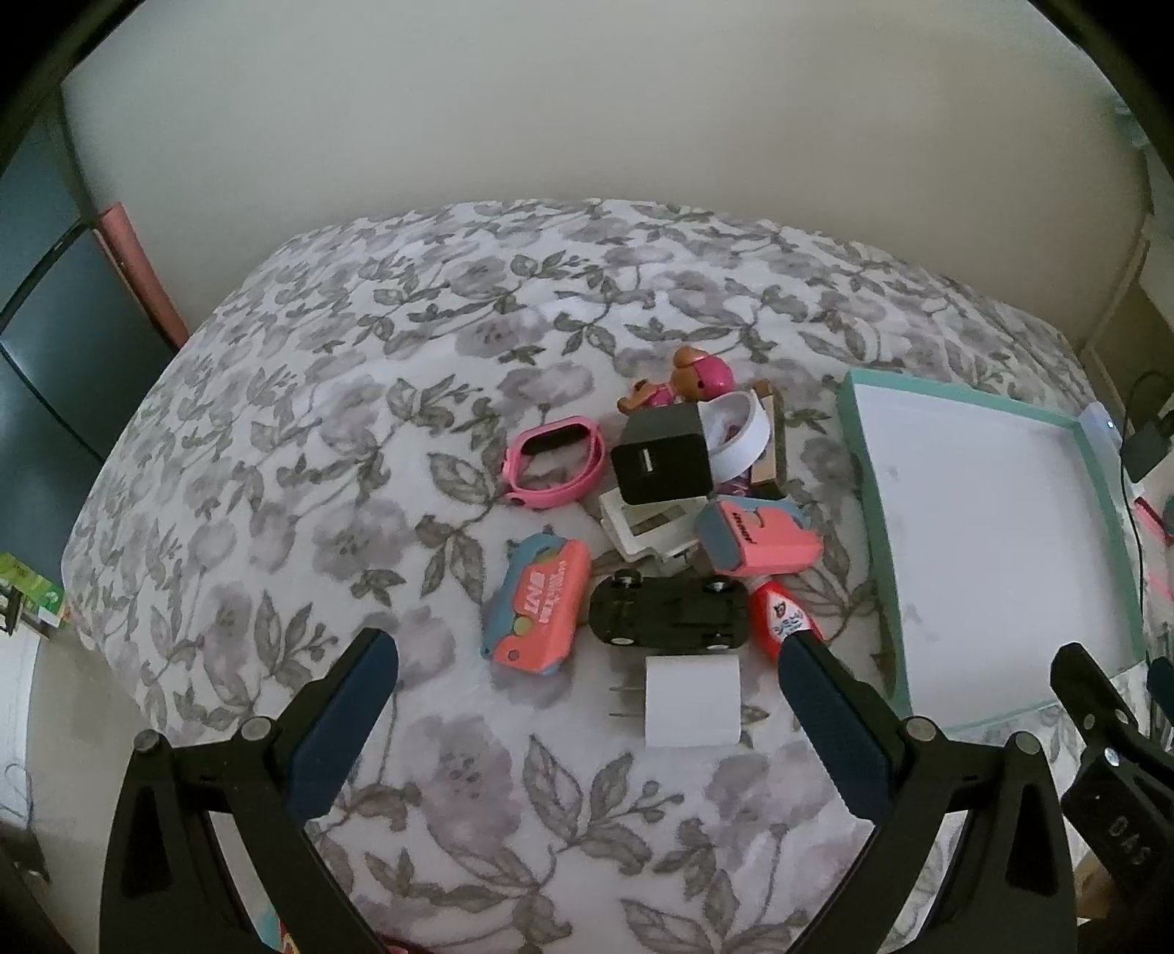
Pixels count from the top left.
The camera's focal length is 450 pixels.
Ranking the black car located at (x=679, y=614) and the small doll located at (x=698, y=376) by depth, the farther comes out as the small doll.
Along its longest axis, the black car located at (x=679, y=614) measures 7.6 centimeters.
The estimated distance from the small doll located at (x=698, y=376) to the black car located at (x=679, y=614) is 14.5 centimeters.
